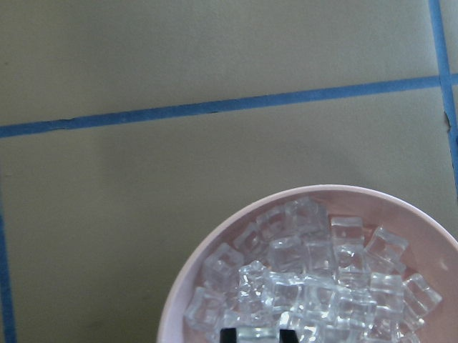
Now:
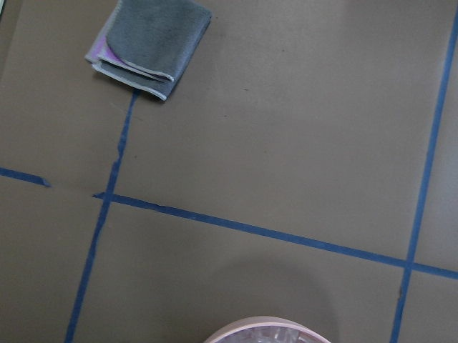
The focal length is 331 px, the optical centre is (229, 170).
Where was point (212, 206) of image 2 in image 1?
[145, 94]
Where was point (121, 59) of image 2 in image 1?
out of view
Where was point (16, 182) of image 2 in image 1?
out of view
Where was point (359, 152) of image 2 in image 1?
out of view
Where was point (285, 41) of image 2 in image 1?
out of view
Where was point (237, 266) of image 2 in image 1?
[211, 164]
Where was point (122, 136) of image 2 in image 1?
out of view
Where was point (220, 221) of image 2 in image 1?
[163, 112]
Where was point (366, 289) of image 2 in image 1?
[400, 132]
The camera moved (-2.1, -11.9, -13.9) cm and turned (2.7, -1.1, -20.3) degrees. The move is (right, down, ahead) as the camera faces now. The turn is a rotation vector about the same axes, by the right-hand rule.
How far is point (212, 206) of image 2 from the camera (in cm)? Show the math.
In image 1: (145, 94)
Lens distortion: small
Without the rotation = (145, 94) rotated by (-2.7, 1.1, 20.3) degrees = (181, 87)
Parallax in y = 87 - 206 = -119 px
Pixels from centre = 87 - 170 = -83 px
Depth = (focal length * move down - pixels from centre * move ahead) / parallax = (331 * (-11.9) - (-83) * (-13.9)) / (-119) = (-3938.9 - 1153.7) / (-119) = -5092.6 / (-119) = 42.8 cm
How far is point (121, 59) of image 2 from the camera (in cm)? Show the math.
In image 1: out of view, so can't triangulate
Depth by eye ~ 42.5 cm
